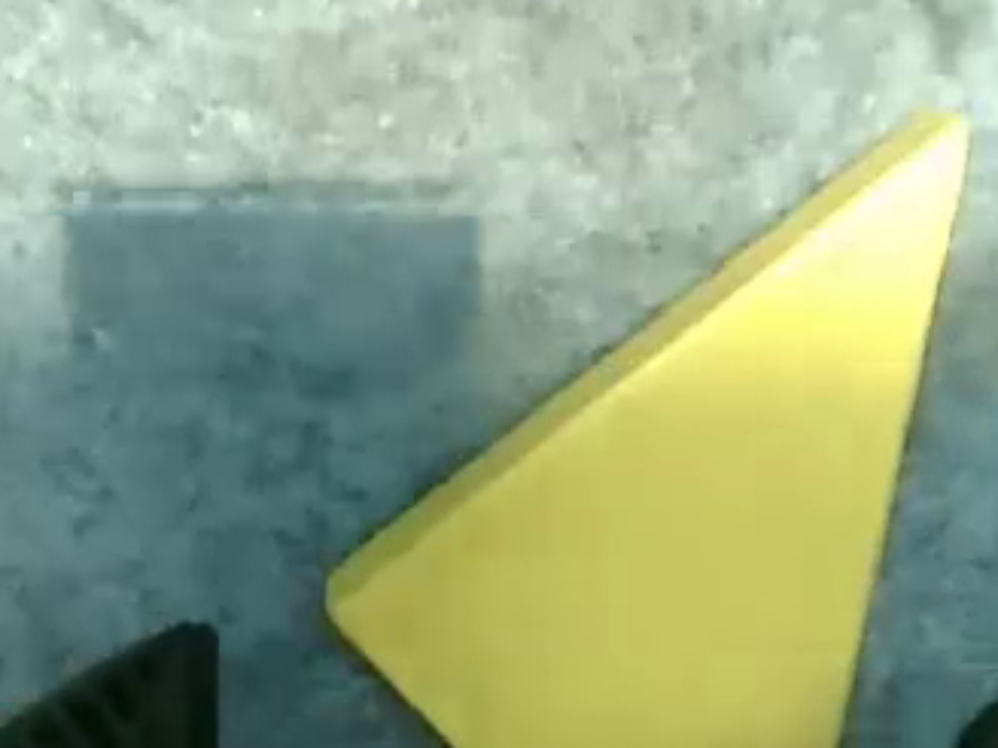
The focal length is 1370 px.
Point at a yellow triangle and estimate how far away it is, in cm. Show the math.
Pixel: (622, 606)
Edge pixels: (437, 492), (868, 586)
Span in the image = sqrt((868 - 437)^2 + (586 - 492)^2) = 441 px
Real span: about 4.0 cm
Distance from the camera = focal length * real span / span in the image = 1370 * 4.0 / 441 = 12.4 cm
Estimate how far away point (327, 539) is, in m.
0.131
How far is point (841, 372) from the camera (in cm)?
11.9
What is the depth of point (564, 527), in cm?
12.2
